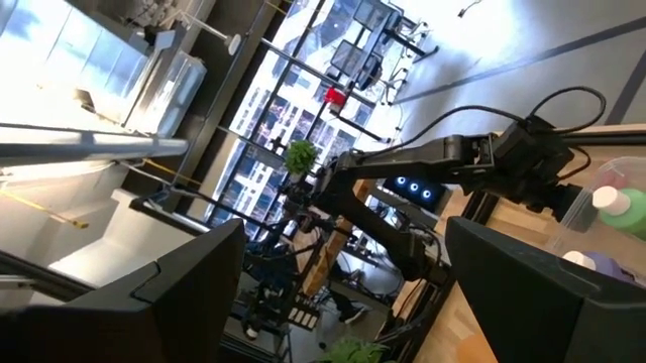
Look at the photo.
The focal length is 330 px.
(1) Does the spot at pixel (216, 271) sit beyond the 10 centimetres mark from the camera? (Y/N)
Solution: N
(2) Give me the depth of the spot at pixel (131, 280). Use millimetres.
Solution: Roughly 64 millimetres
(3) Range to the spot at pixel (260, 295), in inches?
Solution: Roughly 84.9 inches
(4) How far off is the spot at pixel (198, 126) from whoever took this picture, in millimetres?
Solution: Roughly 4168 millimetres
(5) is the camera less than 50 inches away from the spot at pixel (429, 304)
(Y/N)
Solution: Y
